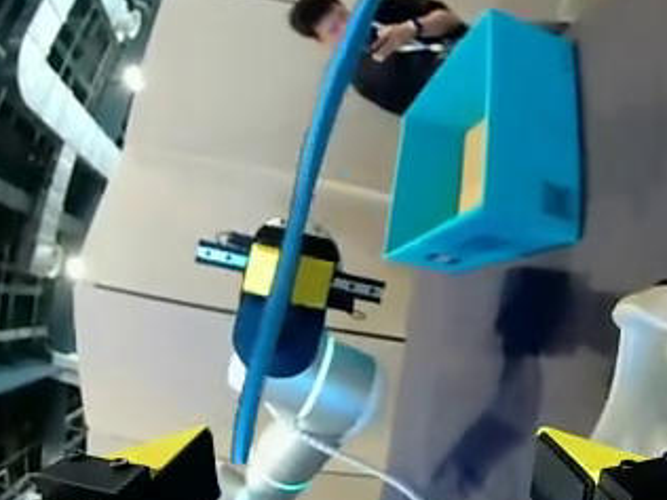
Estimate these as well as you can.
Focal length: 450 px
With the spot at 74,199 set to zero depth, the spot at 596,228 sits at -5095 mm.
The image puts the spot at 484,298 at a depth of 681 mm.
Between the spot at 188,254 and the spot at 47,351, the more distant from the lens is the spot at 47,351.
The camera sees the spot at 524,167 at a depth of 468 mm.
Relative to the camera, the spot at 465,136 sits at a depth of 859 mm.
